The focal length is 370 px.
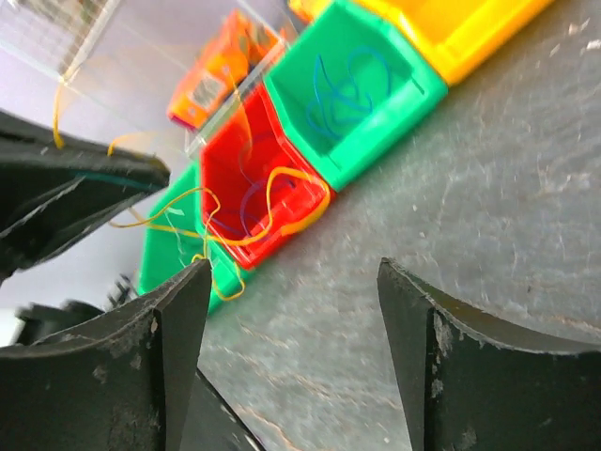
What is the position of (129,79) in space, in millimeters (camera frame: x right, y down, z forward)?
(-316, -273, 677)

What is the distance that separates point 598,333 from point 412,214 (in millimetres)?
137

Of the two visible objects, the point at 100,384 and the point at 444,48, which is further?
the point at 444,48

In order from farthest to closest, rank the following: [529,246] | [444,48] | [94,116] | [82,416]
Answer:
[94,116]
[444,48]
[529,246]
[82,416]

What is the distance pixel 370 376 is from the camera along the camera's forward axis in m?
0.247

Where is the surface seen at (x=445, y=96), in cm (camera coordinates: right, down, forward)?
(12.6, -11.2, 31.4)

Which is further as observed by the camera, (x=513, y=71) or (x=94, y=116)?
(x=94, y=116)

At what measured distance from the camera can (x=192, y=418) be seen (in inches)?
14.18

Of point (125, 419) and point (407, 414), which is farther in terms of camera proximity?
point (407, 414)

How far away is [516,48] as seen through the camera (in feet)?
0.929

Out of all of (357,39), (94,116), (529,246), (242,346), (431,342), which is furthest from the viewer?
(94,116)

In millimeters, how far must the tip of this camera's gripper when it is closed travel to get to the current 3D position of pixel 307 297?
181

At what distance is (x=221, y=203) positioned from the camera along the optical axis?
390 millimetres

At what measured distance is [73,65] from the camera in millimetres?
395

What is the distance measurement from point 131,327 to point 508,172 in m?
0.245

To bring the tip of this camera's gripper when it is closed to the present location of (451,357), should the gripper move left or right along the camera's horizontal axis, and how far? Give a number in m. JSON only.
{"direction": "right", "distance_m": 0.036}

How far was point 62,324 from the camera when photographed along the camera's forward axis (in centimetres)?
37.6

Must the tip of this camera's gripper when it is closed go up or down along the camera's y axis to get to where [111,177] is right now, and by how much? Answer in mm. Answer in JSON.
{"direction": "up", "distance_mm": 41}

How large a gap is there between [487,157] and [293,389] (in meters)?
0.227

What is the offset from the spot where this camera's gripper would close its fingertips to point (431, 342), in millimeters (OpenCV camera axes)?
(36, 11, -56)

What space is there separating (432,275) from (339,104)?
0.251m

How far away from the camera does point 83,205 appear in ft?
0.584

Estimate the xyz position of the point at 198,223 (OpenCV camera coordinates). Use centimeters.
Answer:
(-10.0, -0.3, 36.5)

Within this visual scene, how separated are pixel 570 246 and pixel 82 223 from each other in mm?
258

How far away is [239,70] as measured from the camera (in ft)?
1.558

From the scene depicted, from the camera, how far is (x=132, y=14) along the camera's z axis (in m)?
0.661

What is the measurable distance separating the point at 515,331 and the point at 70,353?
8.8 centimetres
